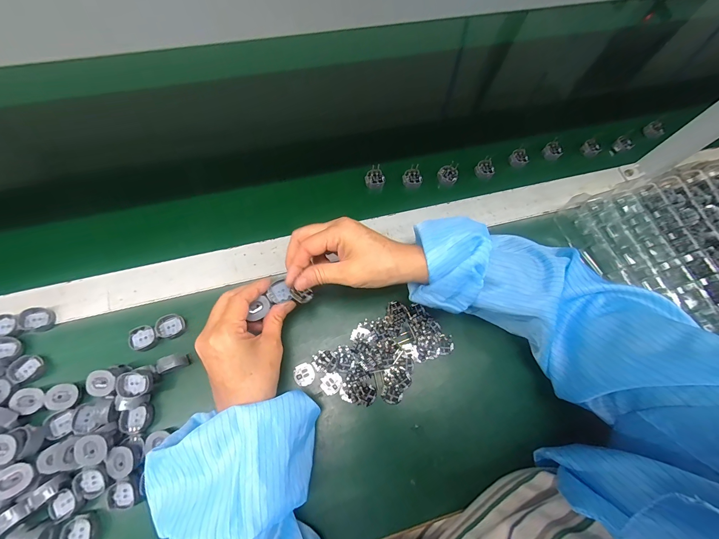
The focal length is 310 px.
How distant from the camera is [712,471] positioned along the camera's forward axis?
0.599ft

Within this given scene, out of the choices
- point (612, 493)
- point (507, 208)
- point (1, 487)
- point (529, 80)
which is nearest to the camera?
point (612, 493)

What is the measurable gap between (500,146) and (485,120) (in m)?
0.504

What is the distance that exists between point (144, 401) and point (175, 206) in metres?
0.730

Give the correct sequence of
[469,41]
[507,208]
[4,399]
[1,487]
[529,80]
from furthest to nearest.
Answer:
[529,80], [469,41], [507,208], [4,399], [1,487]

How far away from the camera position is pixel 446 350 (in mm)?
373

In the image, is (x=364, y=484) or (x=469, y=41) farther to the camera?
(x=469, y=41)

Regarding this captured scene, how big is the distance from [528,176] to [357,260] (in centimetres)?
35.1

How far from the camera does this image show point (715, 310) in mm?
394

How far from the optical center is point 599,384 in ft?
0.875

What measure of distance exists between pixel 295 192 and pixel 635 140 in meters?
0.829

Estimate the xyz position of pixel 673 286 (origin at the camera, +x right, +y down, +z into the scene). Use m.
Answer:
(0.427, 0.023, 0.426)

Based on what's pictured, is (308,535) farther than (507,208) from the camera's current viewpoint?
No

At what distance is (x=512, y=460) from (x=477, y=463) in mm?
37

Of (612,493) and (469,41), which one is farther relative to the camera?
(469,41)

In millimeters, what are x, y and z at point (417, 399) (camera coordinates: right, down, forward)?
(66, 148, 354)

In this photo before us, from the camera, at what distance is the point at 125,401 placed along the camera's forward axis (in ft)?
1.017

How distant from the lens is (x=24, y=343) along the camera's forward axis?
0.344m

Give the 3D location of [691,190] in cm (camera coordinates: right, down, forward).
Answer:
(47.1, -11.2, 44.3)

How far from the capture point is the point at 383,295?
39.5 cm

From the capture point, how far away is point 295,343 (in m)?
0.369

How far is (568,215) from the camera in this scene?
43.5cm

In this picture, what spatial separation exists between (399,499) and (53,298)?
442mm
